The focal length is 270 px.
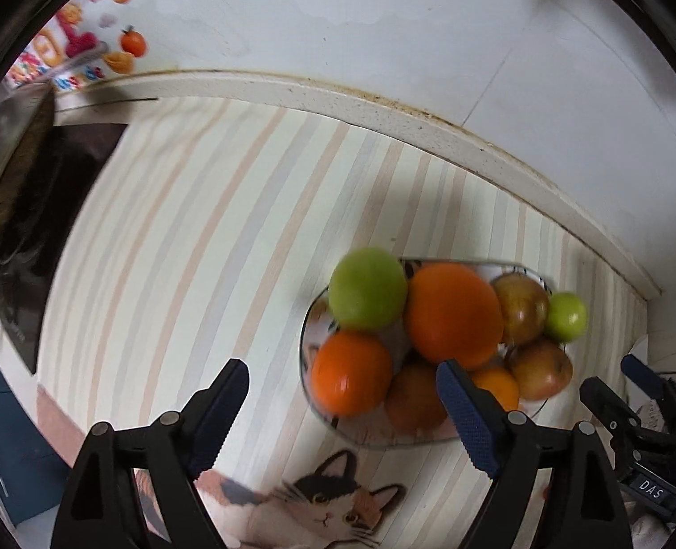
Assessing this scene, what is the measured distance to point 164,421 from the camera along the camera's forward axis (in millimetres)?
64

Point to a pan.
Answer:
(7, 144)

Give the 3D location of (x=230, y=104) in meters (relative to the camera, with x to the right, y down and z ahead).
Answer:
(-0.139, -0.223, 0.286)

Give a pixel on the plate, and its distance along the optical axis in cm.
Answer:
[311,318], 20.7 cm

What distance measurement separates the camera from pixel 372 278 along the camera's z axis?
172 mm

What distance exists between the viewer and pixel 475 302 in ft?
0.531

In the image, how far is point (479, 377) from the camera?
0.184 meters

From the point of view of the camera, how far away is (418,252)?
0.256 metres

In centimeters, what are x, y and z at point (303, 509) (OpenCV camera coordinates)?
(-3.4, 22.6, 19.0)

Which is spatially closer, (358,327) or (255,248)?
(358,327)

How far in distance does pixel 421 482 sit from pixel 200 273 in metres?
0.299

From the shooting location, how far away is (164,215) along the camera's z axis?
24.7 centimetres

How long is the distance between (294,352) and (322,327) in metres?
0.038

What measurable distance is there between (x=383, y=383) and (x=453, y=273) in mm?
89

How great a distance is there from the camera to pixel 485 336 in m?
0.162

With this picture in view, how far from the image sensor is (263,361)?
0.733 feet

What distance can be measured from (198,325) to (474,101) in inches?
13.49

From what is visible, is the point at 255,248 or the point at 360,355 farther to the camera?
the point at 255,248

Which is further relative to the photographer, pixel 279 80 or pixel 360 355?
pixel 279 80

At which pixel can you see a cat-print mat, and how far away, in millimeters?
(322, 505), 192 millimeters
